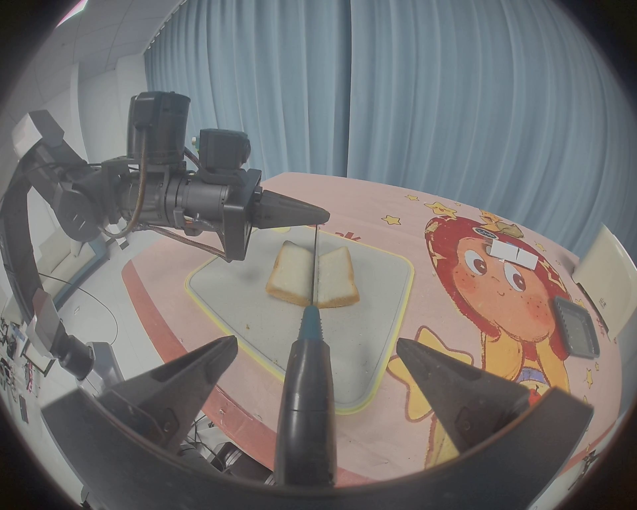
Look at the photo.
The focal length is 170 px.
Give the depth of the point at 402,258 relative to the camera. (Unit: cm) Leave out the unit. 22.6
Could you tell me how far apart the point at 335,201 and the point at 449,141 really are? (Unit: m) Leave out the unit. 0.813
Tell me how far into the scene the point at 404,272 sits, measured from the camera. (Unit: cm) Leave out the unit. 20.5
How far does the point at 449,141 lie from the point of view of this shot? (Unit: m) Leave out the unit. 0.640
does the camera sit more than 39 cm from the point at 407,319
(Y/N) N
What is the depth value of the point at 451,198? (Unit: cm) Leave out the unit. 77.8
